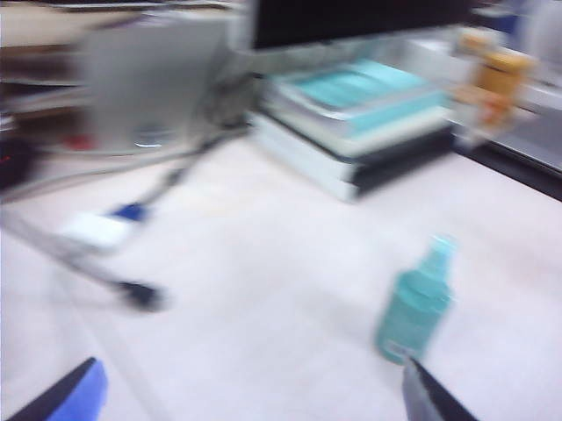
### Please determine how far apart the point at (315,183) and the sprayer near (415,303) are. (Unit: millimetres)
287

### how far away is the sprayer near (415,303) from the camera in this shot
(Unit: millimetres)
303

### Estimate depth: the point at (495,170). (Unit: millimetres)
656

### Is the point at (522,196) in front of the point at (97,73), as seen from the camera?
no

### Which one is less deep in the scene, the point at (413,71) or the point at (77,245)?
point at (77,245)

